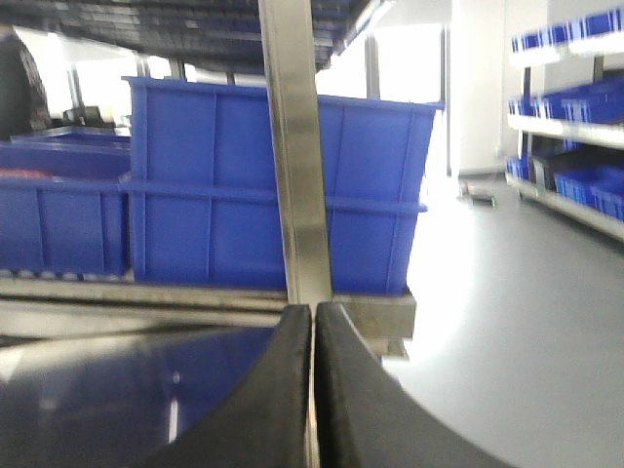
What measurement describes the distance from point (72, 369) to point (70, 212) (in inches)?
11.01

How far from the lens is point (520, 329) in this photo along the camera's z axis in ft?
7.680

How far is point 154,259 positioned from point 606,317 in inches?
93.62

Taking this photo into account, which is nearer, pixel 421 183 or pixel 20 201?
pixel 421 183

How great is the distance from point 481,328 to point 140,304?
202.5 cm

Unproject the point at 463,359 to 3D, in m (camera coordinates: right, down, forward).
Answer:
(0.676, 0.627, 2.140)

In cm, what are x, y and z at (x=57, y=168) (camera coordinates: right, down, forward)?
(-54.7, -10.8, 104.3)

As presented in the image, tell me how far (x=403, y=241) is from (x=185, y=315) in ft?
1.153

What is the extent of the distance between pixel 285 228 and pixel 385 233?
0.183 m

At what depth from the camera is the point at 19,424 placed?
507mm

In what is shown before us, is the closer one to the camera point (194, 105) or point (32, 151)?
point (194, 105)

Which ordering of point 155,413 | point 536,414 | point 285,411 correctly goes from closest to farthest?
point 285,411 → point 155,413 → point 536,414

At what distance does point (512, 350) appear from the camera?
85.51 inches

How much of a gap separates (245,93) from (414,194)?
0.967ft

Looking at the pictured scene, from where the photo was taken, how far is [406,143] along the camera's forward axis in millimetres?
716

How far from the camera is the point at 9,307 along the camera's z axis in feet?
2.281

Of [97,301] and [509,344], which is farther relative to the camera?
[509,344]

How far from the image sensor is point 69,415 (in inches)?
20.35

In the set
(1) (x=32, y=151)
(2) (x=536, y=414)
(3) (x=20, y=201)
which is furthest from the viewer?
(2) (x=536, y=414)

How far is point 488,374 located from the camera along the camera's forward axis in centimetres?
201.3

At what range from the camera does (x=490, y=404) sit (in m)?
1.829

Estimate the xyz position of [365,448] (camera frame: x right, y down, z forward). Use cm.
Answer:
(0.7, 3.0, 6.3)

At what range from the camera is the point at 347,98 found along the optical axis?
25.94 inches
